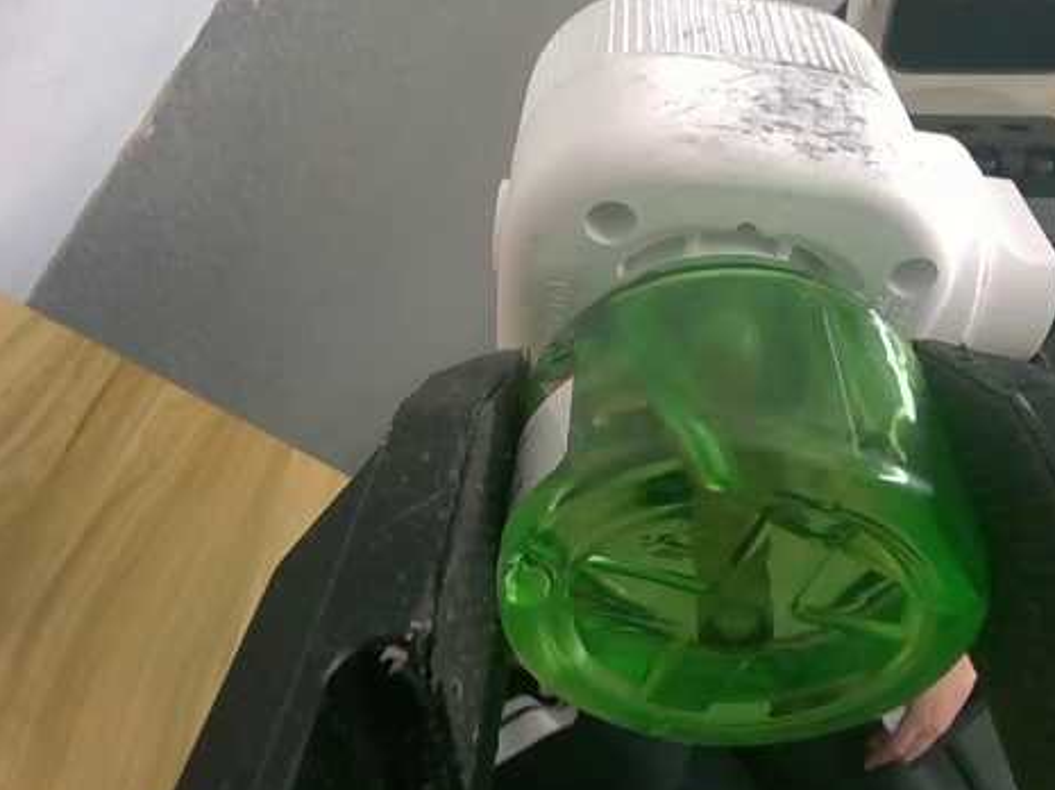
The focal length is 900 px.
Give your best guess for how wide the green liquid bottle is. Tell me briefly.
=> 4.0 cm, roughly.
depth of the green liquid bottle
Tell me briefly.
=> 7.3 cm, roughly.
